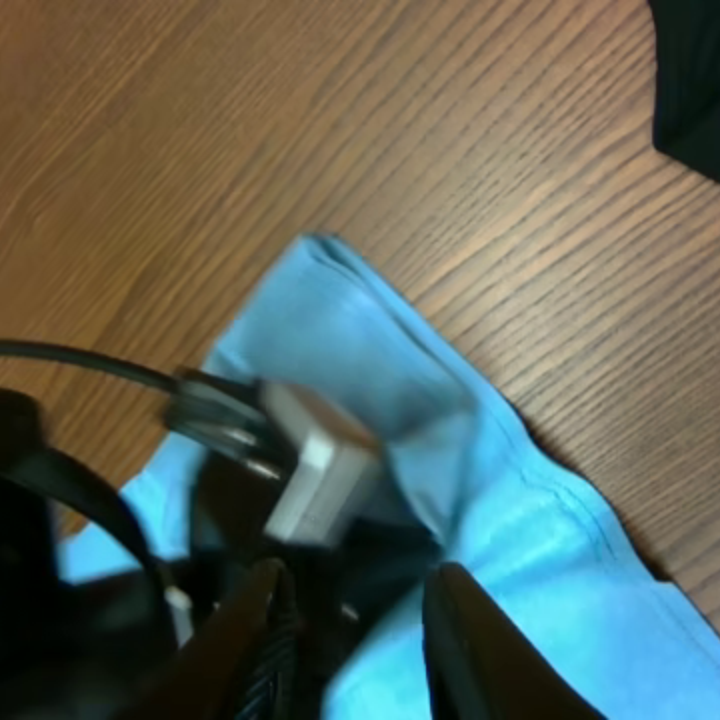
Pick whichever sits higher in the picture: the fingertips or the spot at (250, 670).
The fingertips.
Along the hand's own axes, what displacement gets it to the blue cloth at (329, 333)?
Left by 1.6 cm, then down by 5.9 cm, then forward by 24.5 cm.
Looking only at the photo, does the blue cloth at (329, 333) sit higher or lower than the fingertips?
Higher.
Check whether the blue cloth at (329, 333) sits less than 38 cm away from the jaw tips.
Yes.
